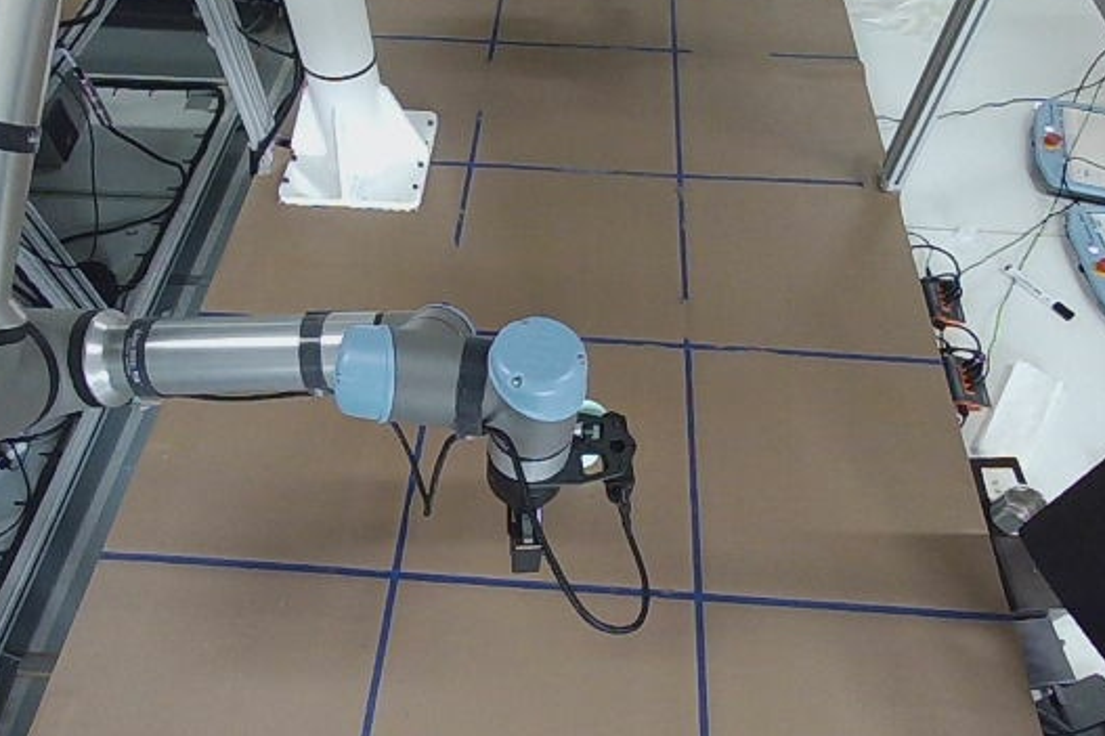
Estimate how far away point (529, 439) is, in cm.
61.6
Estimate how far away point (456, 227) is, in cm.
139.0
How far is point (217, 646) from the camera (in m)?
0.97
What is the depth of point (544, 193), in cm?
143.8
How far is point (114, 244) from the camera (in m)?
2.34
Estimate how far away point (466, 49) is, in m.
1.70
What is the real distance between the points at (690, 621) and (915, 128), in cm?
91.4
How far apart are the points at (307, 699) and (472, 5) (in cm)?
150.2
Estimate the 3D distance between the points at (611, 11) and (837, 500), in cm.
124.1
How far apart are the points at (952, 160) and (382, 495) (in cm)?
137.7
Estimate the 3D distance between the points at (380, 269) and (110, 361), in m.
0.65
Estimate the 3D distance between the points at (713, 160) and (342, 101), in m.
0.69
